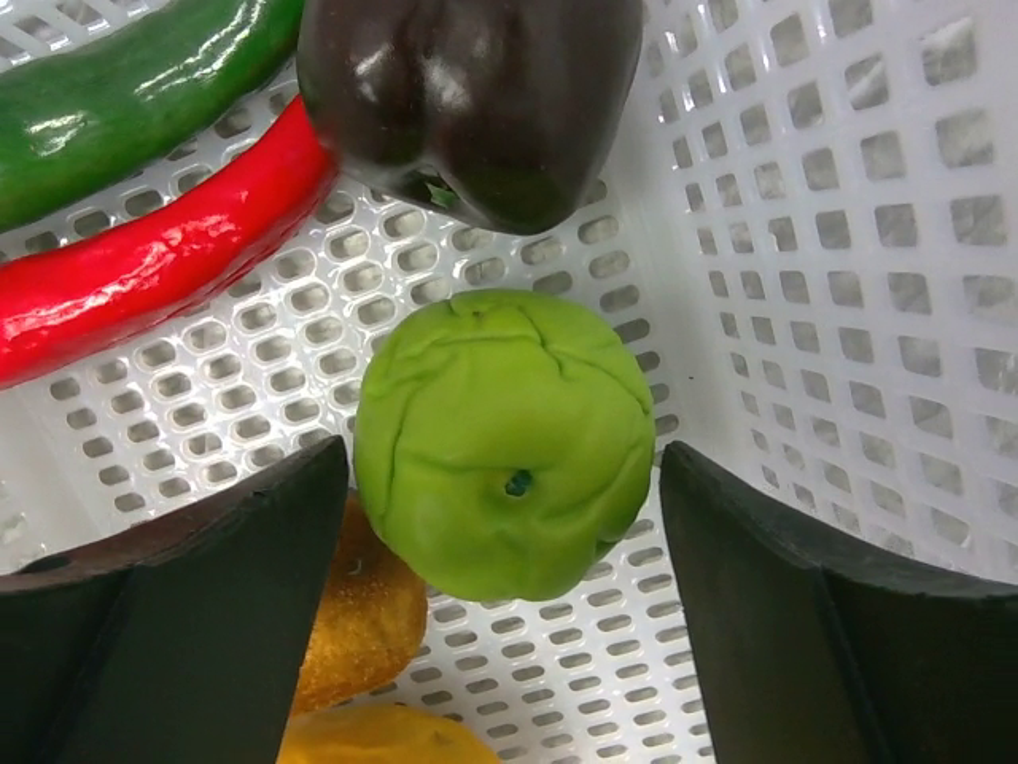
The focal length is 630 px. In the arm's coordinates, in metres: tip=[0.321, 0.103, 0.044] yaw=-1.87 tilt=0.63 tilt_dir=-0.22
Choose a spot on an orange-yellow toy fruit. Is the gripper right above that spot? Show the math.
Orange-yellow toy fruit: pixel (352, 732)
Going straight down, the gripper lands at: (499, 456)
Offset right in the image ~ -0.042 m
Offset up in the image ~ -0.084 m
Image right, in the arm's axes = (cos(yaw), sin(yaw)) = (cos(-1.87), sin(-1.87)) = (-0.295, -0.956)
Image up, in the arm's axes = (-sin(yaw), cos(yaw)) = (0.956, -0.295)
Move = offset right * image right + offset up * image up = -0.042 * (-0.295, -0.956) + (-0.084) * (0.956, -0.295) = (-0.068, 0.065) m
Target = tip + move = (0.321, 0.103) + (-0.068, 0.065) = (0.253, 0.168) m
Distance to move = sqrt((-0.068)**2 + 0.065**2) = 0.094 m
Lined up (within 0.02 m)? 0.094 >= 0.02, so no
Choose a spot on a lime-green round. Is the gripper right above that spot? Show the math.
Lime-green round: pixel (503, 438)
Going straight down, the gripper lands at: (499, 456)
Offset right in the image ~ 0.005 m
Offset up in the image ~ 0.015 m
Image right, in the arm's axes = (cos(yaw), sin(yaw)) = (cos(-1.87), sin(-1.87)) = (-0.295, -0.956)
Image up, in the arm's axes = (-sin(yaw), cos(yaw)) = (0.956, -0.295)
Move = offset right * image right + offset up * image up = 0.005 * (-0.295, -0.956) + 0.015 * (0.956, -0.295) = (0.013, -0.009) m
Target = tip + move = (0.321, 0.103) + (0.013, -0.009) = (0.334, 0.094) m
Distance to move = sqrt(0.013**2 + (-0.009)**2) = 0.016 m
Lined up (within 0.02 m)? 0.016 < 0.02, so yes
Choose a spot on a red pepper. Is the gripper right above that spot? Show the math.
Red pepper: pixel (80, 298)
Going straight down, the gripper lands at: (499, 456)
Offset right in the image ~ -0.096 m
Offset up in the image ~ 0.037 m
Image right, in the arm's axes = (cos(yaw), sin(yaw)) = (cos(-1.87), sin(-1.87)) = (-0.295, -0.956)
Image up, in the arm's axes = (-sin(yaw), cos(yaw)) = (0.956, -0.295)
Move = offset right * image right + offset up * image up = -0.096 * (-0.295, -0.956) + 0.037 * (0.956, -0.295) = (0.064, 0.081) m
Target = tip + move = (0.321, 0.103) + (0.064, 0.081) = (0.385, 0.184) m
Distance to move = sqrt(0.064**2 + 0.081**2) = 0.103 m
Lined up (within 0.02 m)? 0.103 >= 0.02, so no
